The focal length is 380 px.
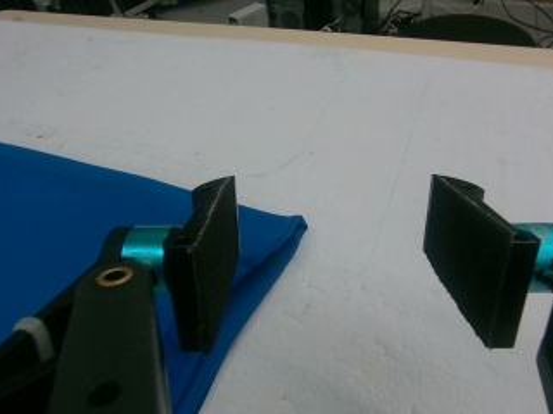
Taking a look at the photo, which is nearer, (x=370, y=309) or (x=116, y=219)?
(x=370, y=309)

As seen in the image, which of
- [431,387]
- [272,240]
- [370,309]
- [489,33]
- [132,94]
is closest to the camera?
[431,387]

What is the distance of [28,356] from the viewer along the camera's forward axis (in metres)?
0.067

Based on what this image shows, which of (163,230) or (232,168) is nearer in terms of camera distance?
(163,230)

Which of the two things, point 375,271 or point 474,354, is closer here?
point 474,354

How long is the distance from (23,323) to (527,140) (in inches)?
11.28

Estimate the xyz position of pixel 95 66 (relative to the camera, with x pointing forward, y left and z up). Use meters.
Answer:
(0.425, 0.200, 0.157)

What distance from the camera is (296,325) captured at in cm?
18.1

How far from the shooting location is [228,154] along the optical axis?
11.02 inches

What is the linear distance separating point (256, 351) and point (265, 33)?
36.6 cm

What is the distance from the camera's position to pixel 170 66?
0.399 metres

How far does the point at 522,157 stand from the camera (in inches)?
9.26

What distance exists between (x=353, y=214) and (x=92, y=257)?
155 millimetres

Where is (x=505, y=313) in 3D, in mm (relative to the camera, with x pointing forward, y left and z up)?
(75, -47, -22)

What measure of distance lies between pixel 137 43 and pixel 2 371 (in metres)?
0.466

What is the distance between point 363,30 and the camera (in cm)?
162.8

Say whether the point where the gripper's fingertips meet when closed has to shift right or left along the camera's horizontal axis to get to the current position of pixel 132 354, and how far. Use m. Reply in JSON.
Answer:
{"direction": "left", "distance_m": 0.034}

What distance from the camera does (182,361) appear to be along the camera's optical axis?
0.561ft

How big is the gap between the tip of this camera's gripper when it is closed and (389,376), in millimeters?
88

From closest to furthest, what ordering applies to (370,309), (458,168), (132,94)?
(370,309) → (458,168) → (132,94)

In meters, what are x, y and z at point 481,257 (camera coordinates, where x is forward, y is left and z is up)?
(0.080, -0.045, -0.011)

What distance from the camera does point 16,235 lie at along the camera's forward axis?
0.811 feet

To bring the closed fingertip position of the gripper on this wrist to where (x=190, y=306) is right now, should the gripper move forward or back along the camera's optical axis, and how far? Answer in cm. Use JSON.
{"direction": "back", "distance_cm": 3.4}

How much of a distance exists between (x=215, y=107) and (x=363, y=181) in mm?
157

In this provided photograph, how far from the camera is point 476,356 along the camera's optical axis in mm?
158

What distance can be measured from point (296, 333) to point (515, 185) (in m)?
0.160

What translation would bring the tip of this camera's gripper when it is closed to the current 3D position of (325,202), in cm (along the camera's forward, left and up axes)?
(12.1, -1.6, 0.9)
